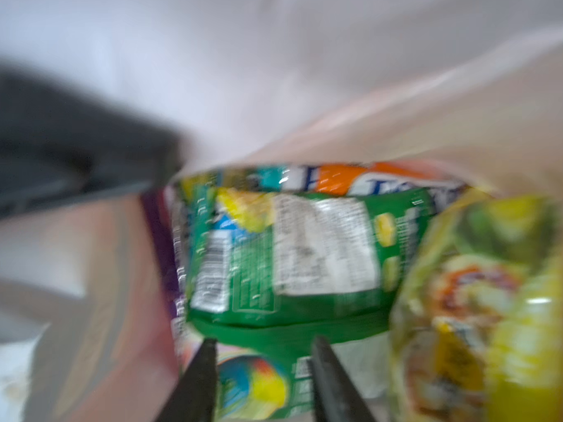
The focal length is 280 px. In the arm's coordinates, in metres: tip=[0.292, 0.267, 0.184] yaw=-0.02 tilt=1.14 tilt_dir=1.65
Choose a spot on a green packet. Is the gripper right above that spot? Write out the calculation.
Green packet: pixel (302, 258)
Going straight down, the gripper lands at: (284, 371)
Offset right in the image ≈ 0.013 m
Offset up in the image ≈ 0.042 m
Image right, in the arm's axes = (cos(yaw), sin(yaw)) = (cos(-0.02), sin(-0.02)) = (1.000, -0.020)
Image up, in the arm's axes = (-sin(yaw), cos(yaw)) = (0.020, 1.000)
Move = offset right * image right + offset up * image up = 0.013 * (1.000, -0.020) + 0.042 * (0.020, 1.000) = (0.014, 0.042) m
Goal = tip + move = (0.292, 0.267) + (0.014, 0.042) = (0.306, 0.309) m
Length of the move = sqrt(0.014^2 + 0.042^2) = 0.044 m
Lined up (within 0.02 m)? 0.044 >= 0.02, so no
